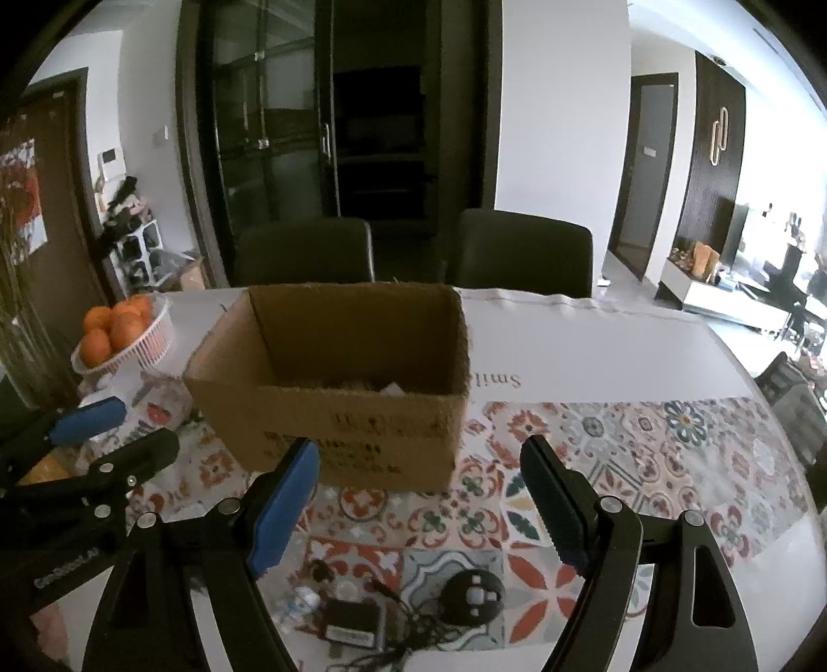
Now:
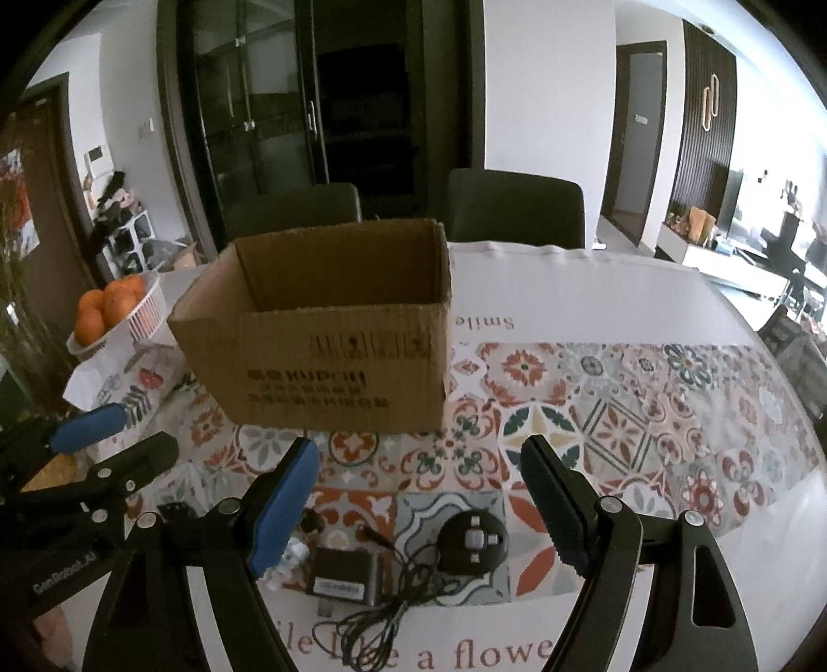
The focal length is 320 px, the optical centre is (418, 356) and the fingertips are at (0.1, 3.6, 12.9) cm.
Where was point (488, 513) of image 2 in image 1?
[488, 572]
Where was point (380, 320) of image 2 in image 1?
[401, 407]
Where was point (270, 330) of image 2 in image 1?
[289, 403]
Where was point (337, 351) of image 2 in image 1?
[356, 427]
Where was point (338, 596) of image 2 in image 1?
[349, 643]
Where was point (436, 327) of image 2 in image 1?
[454, 415]
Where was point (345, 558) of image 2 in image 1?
[356, 609]
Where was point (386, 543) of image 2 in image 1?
[392, 594]
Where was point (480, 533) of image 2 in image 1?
[480, 591]
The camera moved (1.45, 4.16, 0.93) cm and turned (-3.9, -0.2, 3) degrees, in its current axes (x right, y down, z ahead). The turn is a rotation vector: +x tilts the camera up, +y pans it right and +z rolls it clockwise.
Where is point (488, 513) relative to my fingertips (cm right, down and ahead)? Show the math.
In image 1: (488, 572)
Lens distortion: too large to triangulate
Depth ≈ 21.6 cm
Right of the camera ≈ 5.3 cm
Down from the camera ≈ 11.9 cm
Offset = (right, down, depth) − fingertips = (5.3, 11.9, 21.6) − (0.1, 3.6, 12.9) = (5.2, 8.3, 8.7) cm
Between the fingers? no
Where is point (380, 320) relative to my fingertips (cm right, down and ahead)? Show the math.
In image 1: (401, 407)
Lens distortion: small
Corrected for the turn = (401, 407) rotated by (3.9, 0.2, -3) degrees = (404, 386)
Shift in y = 386 − 320 = 66 px
Pixels from centre = 386 − 356 = 30 px
Depth = (focal length × move down − pixels from centre × move ahead) / shift = (320 × 4.16 − 30 × 0.93) / 66 = (1331.2 − 27.9) / 66 = 1303.3 / 66 = 19.7 cm
Right of the camera = (x − centre x) × depth / focal length = (380 − 418) × 19.7 / 320 = -2.3 cm
Down from the camera = (y − centre y) × depth / focal length = (320 − 356) × 19.7 / 320 = -2.2 cm
Offset = (right, down, depth) − fingertips = (-2.3, -2.2, 19.7) − (0.1, 3.6, 12.9) = (-2.4, -5.8, 6.8) cm
Between the fingers? no
